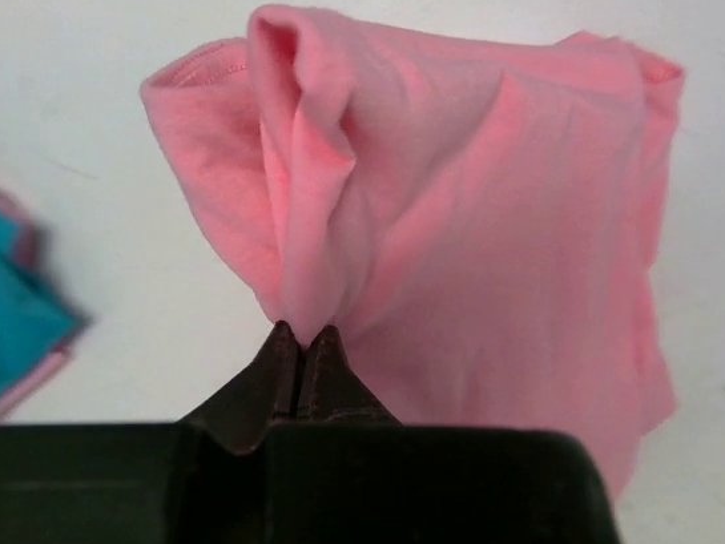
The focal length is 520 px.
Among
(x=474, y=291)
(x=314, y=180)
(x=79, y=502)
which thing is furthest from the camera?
(x=474, y=291)

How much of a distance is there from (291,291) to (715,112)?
0.694ft

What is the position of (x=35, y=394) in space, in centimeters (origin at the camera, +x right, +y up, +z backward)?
(-19.7, -7.4, -29.9)

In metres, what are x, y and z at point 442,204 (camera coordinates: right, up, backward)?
(0.027, 0.023, -0.181)

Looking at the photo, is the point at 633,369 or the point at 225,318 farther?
the point at 225,318

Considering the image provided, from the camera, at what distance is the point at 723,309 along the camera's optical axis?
241 millimetres

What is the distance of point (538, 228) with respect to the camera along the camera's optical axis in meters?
0.210

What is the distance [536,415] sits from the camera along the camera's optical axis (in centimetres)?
22.5

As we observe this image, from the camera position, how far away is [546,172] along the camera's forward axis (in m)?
0.205

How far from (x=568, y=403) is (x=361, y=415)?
0.574 ft

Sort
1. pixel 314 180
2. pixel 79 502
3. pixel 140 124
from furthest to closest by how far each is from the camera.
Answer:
pixel 140 124
pixel 314 180
pixel 79 502

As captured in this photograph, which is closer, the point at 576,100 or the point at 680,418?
the point at 576,100

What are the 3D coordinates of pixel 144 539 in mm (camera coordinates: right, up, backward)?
(-14, -17, -31)

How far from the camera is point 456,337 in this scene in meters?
0.202

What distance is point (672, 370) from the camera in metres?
0.246

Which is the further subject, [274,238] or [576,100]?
[576,100]

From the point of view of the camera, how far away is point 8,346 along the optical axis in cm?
25.7

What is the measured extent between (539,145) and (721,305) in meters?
0.119

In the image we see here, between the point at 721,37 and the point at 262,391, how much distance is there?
0.824ft

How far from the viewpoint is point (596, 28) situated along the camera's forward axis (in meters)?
0.239

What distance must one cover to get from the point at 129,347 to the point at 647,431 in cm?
27.0

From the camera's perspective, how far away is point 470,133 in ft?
0.599

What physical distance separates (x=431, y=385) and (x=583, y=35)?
0.550 feet
